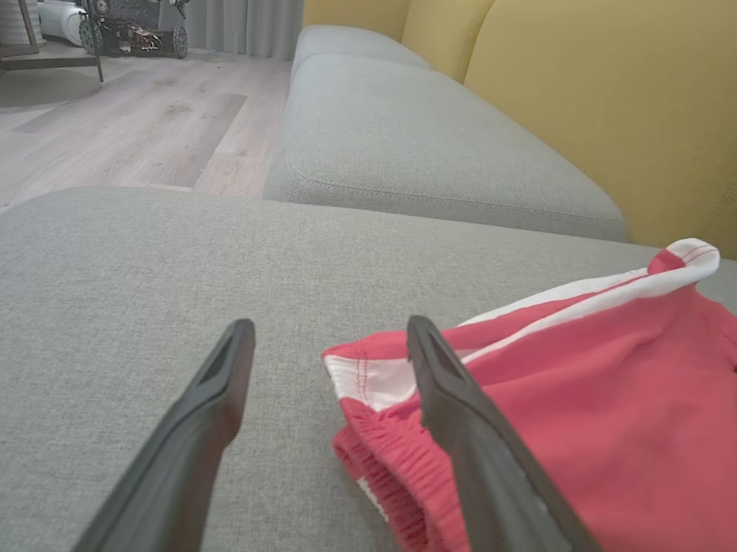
1. closer one? point x=215, y=209 / point x=122, y=455
Point x=122, y=455
2. closer one? point x=161, y=337 / point x=4, y=134
Point x=161, y=337
3. closer one? point x=503, y=179 / point x=714, y=289
Point x=714, y=289
4. For this image, determine the depth of point x=414, y=198. (in meters)
Around 0.546 m
5. I need the actual distance from point x=122, y=455 to point x=161, y=337, not the on-screen one. (in meters)
Around 0.070 m
